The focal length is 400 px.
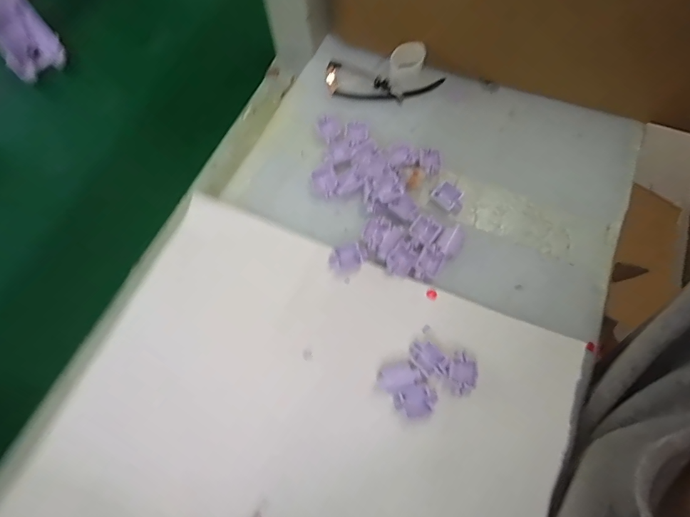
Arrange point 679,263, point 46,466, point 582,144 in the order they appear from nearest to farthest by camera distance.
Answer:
point 46,466 < point 582,144 < point 679,263

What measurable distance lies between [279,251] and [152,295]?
108 millimetres

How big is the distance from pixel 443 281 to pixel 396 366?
3.14 inches

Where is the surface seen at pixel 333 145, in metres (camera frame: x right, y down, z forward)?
(-0.010, -0.096, 0.334)

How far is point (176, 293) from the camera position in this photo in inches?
12.55

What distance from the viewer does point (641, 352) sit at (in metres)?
0.227

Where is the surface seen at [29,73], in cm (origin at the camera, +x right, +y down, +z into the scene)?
(-30.3, -17.8, 38.0)

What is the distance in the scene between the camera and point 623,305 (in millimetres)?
865

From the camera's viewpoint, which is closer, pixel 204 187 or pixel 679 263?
pixel 204 187

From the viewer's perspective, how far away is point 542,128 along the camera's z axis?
1.150 ft

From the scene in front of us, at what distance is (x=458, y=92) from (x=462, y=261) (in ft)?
0.527

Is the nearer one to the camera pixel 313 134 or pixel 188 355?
pixel 188 355

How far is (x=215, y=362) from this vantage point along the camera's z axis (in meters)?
0.309

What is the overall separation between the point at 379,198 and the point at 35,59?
371mm

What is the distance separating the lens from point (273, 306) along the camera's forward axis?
0.317 m

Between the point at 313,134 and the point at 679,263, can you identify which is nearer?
the point at 313,134

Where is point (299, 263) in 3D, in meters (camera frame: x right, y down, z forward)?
(-0.036, 0.004, 0.316)

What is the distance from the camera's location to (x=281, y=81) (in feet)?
1.251

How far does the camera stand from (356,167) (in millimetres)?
325

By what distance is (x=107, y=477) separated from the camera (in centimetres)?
26.3

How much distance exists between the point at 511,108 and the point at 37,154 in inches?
23.86

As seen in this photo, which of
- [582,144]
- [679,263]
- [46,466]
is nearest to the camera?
[46,466]

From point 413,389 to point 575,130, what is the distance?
10.57 inches
